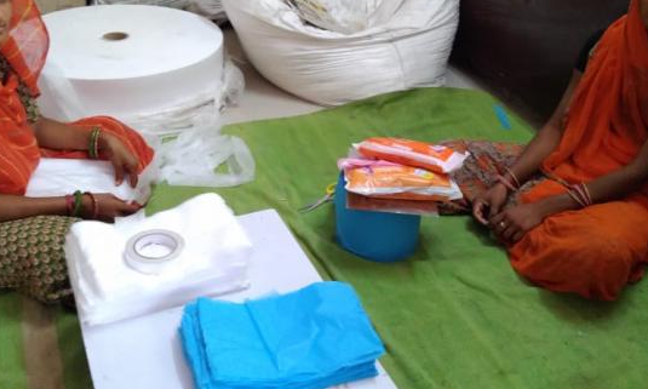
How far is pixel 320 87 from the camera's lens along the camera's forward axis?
2499 mm

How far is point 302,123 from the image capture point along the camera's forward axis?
7.85 ft

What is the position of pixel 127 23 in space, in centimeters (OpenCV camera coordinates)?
(-74, -64, 243)

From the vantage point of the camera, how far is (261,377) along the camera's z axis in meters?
1.03

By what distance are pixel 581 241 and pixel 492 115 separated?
1.03 metres

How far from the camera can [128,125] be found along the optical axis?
2.17 meters

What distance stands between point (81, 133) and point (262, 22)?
92 cm

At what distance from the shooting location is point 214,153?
214 centimetres

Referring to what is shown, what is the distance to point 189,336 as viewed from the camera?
3.59 ft

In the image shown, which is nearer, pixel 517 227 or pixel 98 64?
pixel 517 227

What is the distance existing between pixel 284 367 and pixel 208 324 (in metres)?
0.15

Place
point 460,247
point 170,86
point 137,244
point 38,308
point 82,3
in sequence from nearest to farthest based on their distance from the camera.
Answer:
1. point 137,244
2. point 38,308
3. point 460,247
4. point 170,86
5. point 82,3

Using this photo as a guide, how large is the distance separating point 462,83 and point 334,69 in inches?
26.5

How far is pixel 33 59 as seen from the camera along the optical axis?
168cm

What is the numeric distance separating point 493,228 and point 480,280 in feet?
0.61

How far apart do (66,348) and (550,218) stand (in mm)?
1201

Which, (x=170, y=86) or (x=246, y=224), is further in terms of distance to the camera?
(x=170, y=86)

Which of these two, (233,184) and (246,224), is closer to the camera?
(246,224)

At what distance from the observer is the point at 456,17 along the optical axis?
2.72 meters

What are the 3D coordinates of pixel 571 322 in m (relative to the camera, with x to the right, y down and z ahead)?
(0.59, 0.31, 1.60)

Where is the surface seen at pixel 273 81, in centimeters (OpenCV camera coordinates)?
(-21, -46, 264)

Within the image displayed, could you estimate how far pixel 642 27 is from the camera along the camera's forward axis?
1.64m

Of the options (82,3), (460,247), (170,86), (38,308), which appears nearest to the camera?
(38,308)
